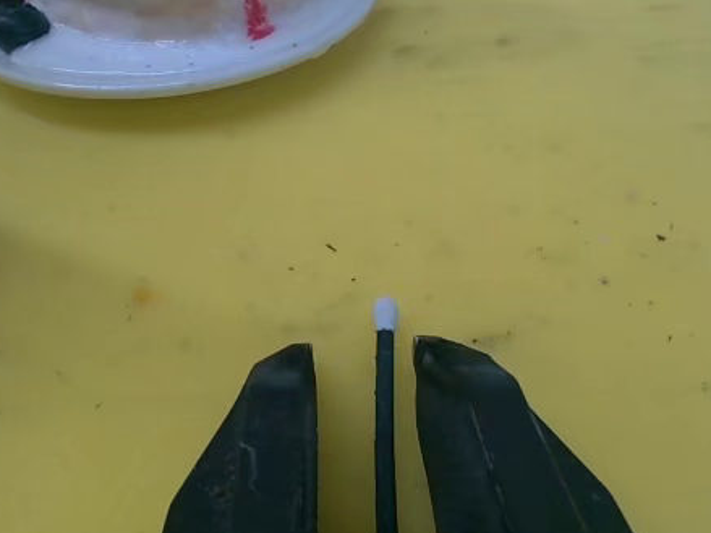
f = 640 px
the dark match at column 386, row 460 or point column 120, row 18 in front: dark match at column 386, row 460
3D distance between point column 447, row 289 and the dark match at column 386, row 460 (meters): 0.035
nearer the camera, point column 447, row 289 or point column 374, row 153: point column 447, row 289
